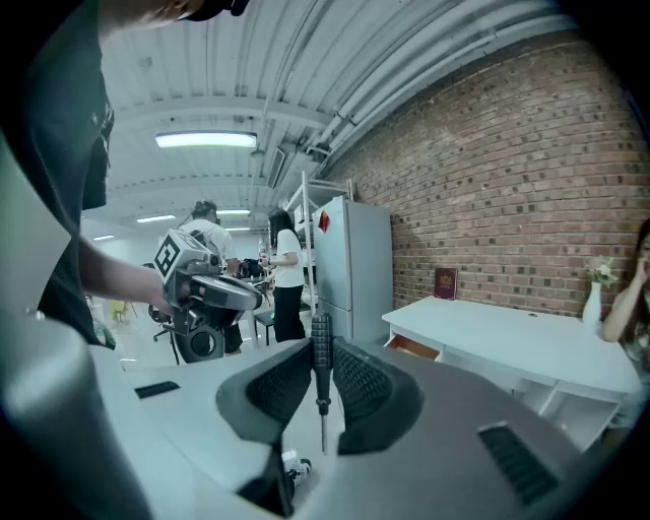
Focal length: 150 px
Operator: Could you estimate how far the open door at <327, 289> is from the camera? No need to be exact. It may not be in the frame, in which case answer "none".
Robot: none
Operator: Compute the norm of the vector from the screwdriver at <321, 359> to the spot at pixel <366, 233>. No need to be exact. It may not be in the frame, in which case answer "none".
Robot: 46 in
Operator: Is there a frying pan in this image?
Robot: no
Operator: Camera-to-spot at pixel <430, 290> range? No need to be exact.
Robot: 42 in
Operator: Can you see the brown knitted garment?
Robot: no
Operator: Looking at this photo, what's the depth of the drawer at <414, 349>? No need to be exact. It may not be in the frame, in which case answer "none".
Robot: 28 in
